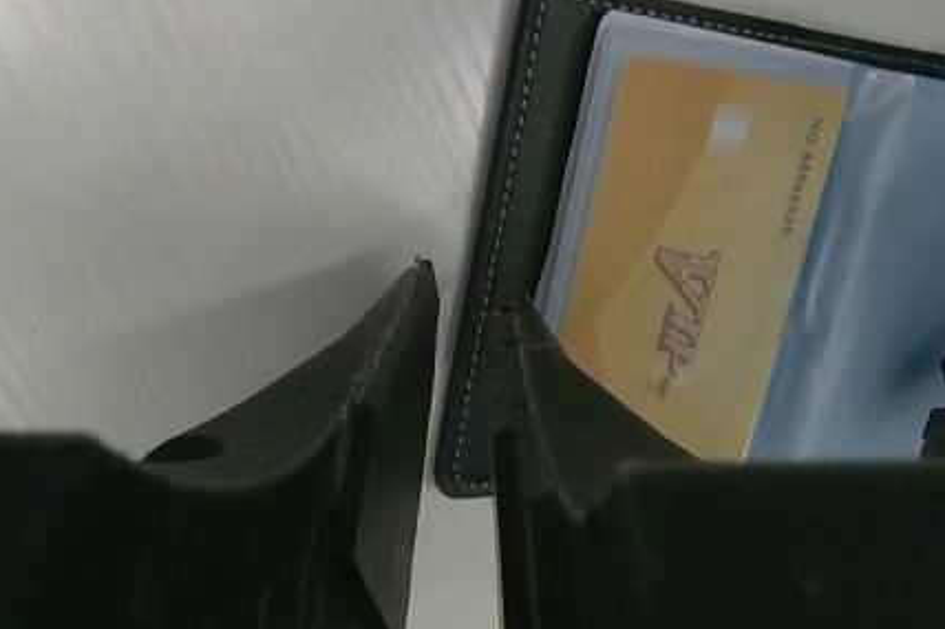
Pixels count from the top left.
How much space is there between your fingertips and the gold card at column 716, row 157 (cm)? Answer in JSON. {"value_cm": 6.0}
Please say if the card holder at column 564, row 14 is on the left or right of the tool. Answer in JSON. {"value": "right"}
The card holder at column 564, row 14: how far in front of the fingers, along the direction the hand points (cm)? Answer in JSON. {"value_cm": 4.5}
